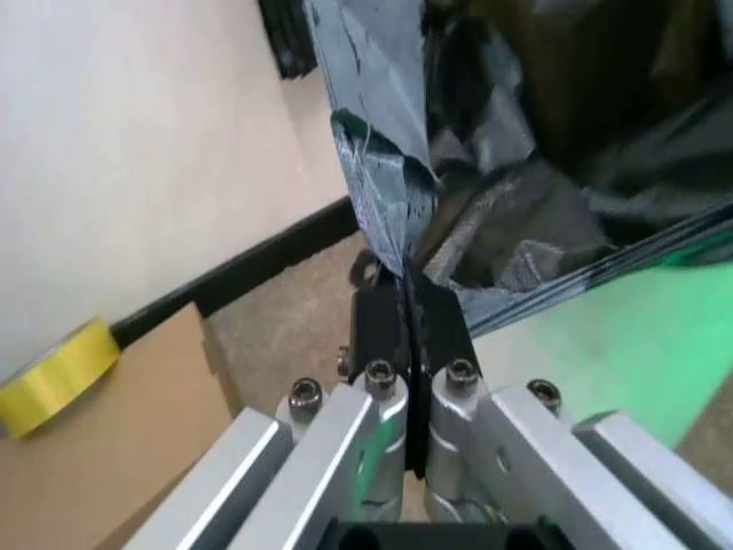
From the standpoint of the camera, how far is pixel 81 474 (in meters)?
0.364

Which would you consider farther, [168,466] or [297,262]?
[297,262]

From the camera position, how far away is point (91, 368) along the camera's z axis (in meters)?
0.408

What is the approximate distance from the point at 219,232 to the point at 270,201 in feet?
0.251

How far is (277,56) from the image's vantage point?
0.422 m

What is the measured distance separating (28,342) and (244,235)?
29.0 cm

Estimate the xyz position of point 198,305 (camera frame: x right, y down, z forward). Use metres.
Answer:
(-0.242, 0.031, 0.535)

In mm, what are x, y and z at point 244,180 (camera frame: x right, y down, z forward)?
(-158, -95, 483)

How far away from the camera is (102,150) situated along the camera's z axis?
1.342ft

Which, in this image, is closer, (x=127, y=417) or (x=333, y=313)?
(x=127, y=417)

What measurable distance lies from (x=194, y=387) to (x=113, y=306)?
19.1cm

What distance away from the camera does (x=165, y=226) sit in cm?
47.1

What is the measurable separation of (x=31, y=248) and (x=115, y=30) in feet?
0.718

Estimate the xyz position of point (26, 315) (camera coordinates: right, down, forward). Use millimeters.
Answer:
(-421, 36, 455)

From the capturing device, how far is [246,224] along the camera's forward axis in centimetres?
51.3

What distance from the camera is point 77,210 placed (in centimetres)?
42.5

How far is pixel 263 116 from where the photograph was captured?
45.7 cm

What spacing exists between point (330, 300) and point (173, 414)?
21.6cm

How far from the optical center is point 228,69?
420mm

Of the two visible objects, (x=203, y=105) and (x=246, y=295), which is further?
(x=246, y=295)

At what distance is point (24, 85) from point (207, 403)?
0.297m
